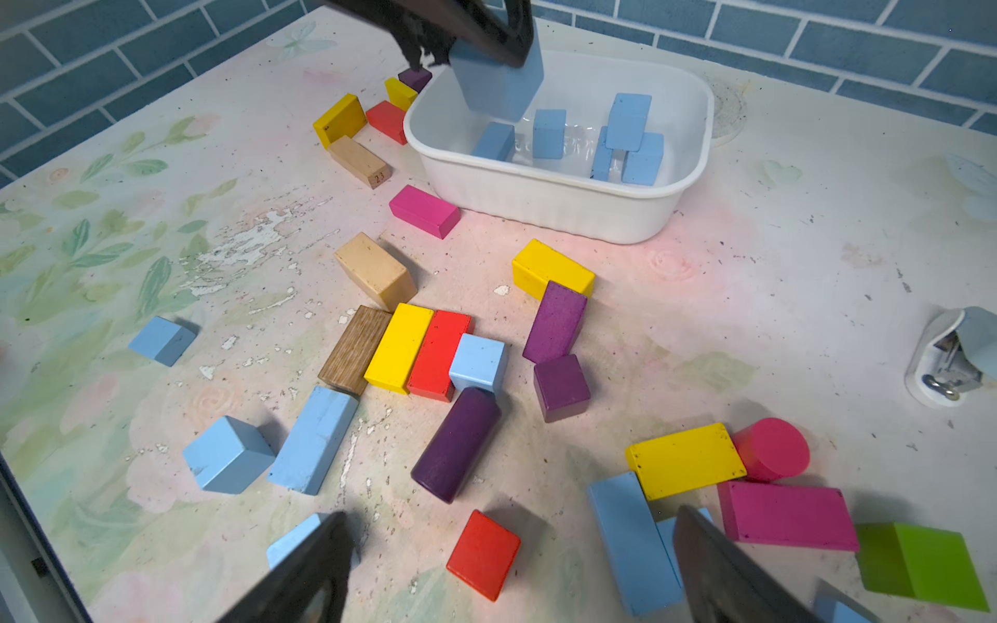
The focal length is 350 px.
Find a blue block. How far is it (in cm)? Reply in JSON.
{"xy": [299, 470], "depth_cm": 21.7}
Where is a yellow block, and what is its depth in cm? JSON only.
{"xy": [683, 461], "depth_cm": 20.6}
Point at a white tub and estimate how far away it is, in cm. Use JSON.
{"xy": [545, 193], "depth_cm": 27.6}
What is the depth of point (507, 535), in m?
0.181
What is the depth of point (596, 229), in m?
0.292
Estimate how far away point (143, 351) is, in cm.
26.6
